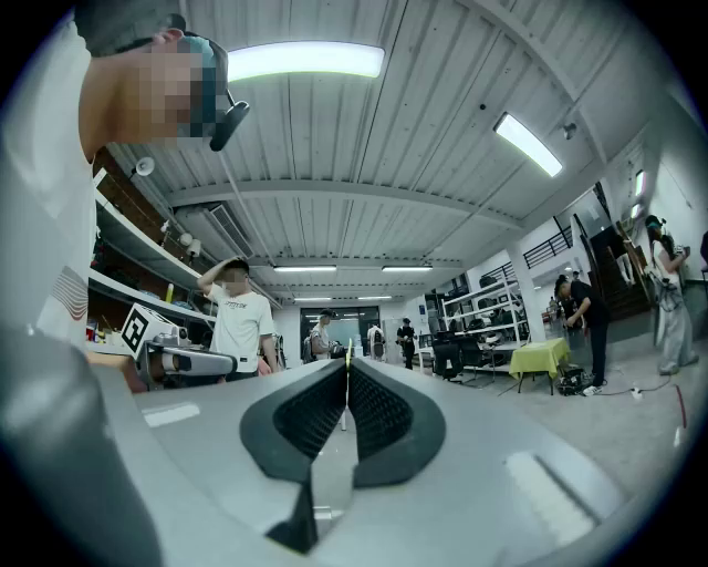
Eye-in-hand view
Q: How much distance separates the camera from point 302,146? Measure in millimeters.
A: 1393 mm or so.
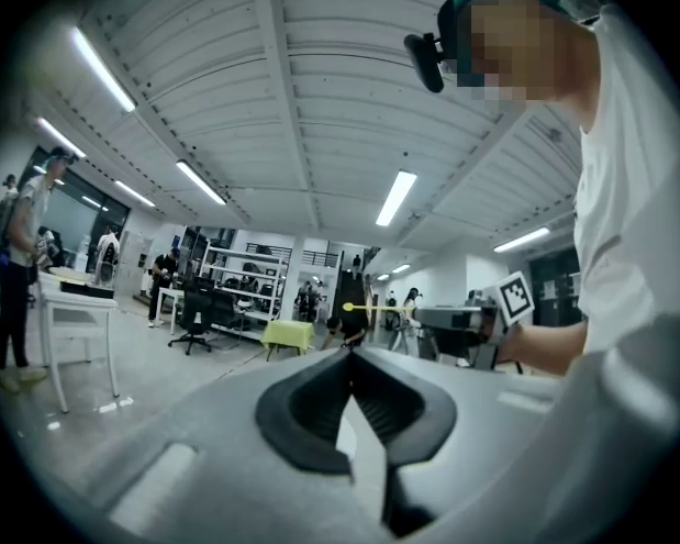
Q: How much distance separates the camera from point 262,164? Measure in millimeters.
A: 2090 mm or so.
